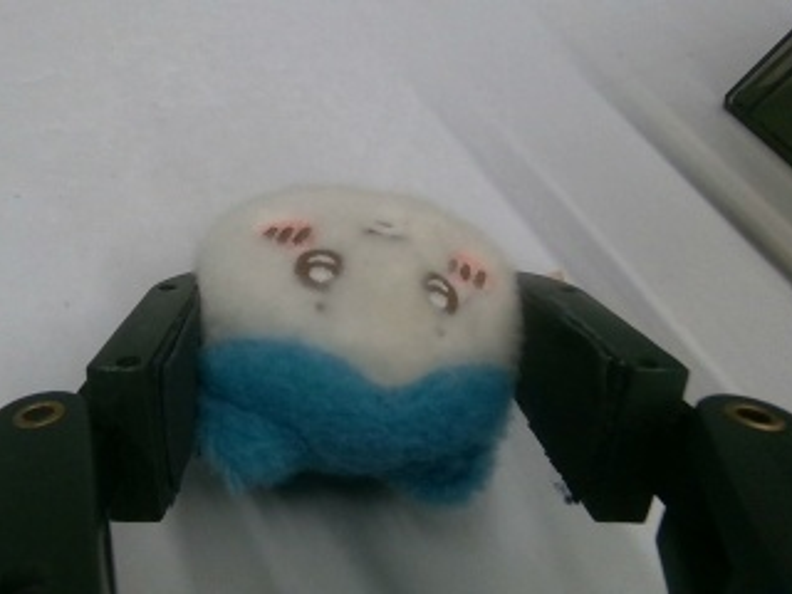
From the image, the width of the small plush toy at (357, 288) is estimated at 4.9 cm.
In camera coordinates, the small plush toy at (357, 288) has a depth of 7.9 cm.
